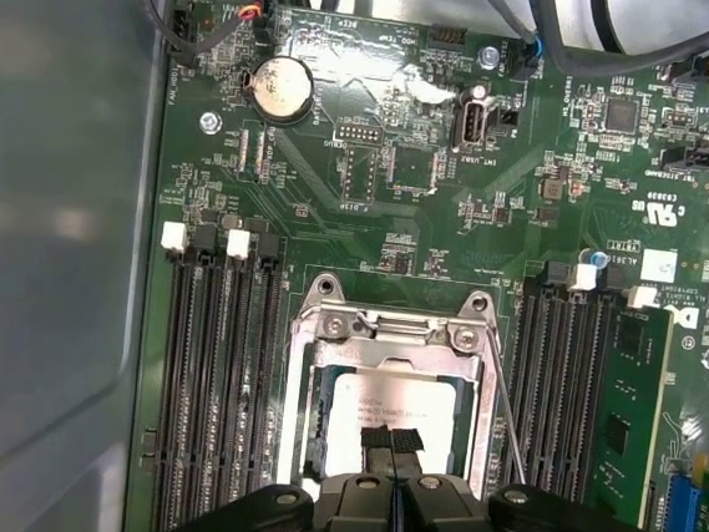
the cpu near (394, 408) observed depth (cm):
17.5
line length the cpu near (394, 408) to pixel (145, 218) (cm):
10.9
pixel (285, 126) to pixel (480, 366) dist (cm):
11.1
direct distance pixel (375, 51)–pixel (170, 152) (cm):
8.2
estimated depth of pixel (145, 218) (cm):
17.1
